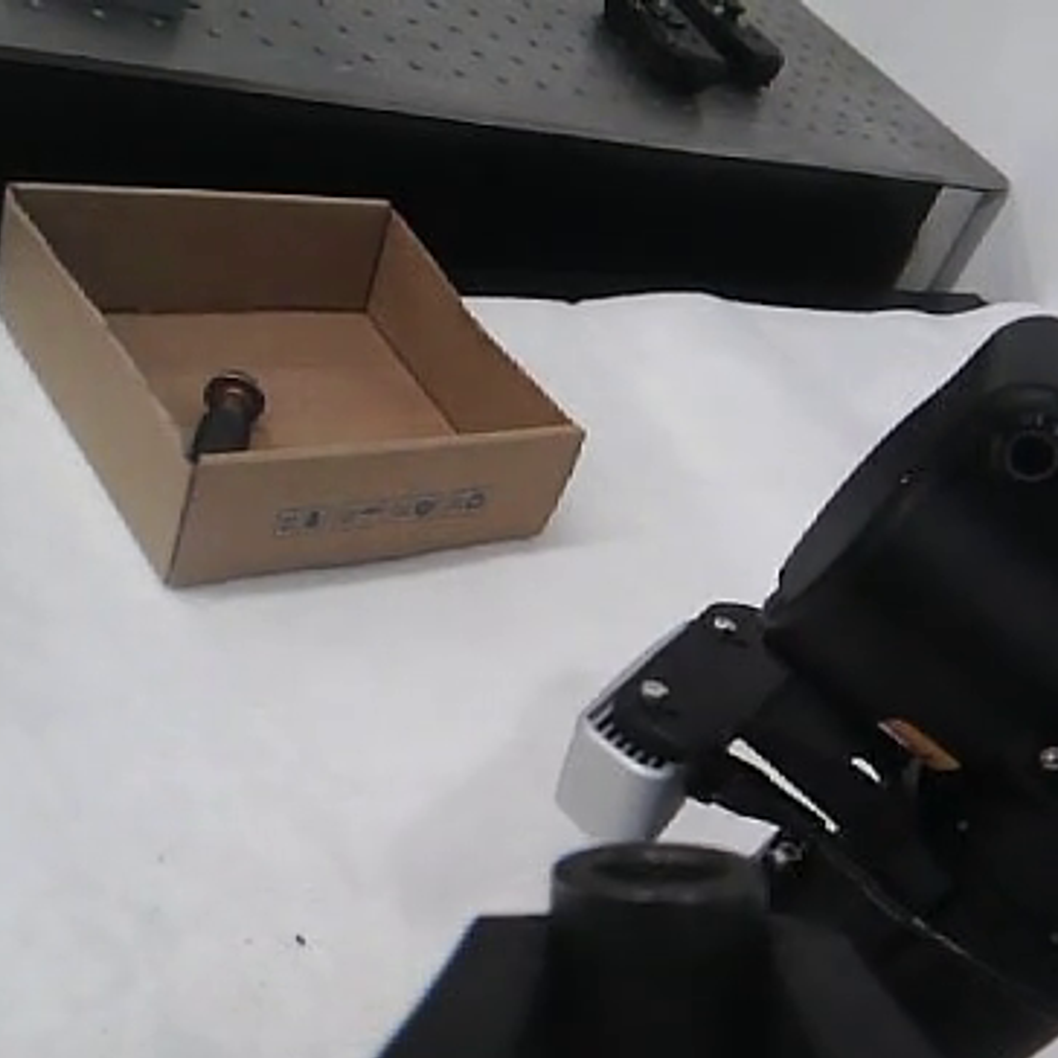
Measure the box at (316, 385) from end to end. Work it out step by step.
Actual span ≈ 16.6 cm
Edges: (45, 385), (536, 385)
Span in pixels = 536 - 45 = 491 px
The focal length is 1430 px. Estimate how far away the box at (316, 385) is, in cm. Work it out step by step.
Depth = focal length · actual span / span in pixels = 1430 · 16.6 / 491 = 48.3 cm
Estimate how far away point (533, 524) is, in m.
0.533
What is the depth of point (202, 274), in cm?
54.4
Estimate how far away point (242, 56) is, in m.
0.605
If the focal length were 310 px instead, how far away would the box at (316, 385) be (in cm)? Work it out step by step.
Depth = focal length · actual span / span in pixels = 310 · 16.6 / 491 = 10.5 cm
